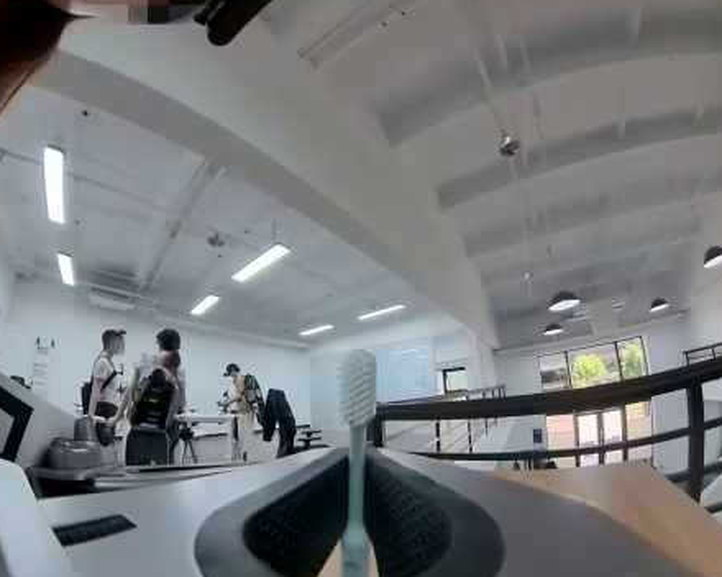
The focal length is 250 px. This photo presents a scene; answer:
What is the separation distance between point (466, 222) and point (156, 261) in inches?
235.87

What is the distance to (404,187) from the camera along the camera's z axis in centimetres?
284.4

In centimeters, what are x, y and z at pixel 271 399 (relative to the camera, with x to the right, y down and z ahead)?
(-107.5, 130.8, 267.9)

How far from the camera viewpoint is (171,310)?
5437 mm

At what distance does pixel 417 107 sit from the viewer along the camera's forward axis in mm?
2464

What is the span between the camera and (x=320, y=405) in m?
6.440

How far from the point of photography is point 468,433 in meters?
3.029

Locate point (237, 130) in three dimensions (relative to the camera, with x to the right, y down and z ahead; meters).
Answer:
(-0.592, -0.792, 1.066)

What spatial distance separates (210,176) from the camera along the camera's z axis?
2777 mm

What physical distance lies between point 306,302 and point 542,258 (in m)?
6.263

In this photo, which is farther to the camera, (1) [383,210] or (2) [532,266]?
(2) [532,266]

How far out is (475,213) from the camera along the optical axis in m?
4.160

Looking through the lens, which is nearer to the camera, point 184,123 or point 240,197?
point 184,123

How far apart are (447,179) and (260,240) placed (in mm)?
3311

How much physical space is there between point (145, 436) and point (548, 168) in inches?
210.01

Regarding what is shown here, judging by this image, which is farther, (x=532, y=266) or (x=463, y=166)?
(x=532, y=266)

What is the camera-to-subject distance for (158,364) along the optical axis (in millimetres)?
1523

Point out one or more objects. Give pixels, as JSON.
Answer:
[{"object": "toothbrush", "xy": [353, 477]}]
